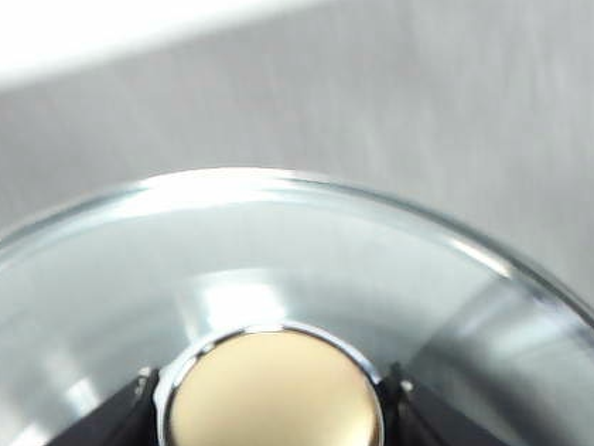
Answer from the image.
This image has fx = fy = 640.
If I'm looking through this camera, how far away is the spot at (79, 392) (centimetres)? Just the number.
19.3
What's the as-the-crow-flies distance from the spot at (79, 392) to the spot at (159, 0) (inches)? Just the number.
22.1
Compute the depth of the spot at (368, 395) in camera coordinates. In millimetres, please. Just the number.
103
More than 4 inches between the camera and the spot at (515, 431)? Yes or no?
yes
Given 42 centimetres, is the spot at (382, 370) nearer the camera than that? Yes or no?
yes
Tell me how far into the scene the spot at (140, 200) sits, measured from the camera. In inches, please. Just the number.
8.5
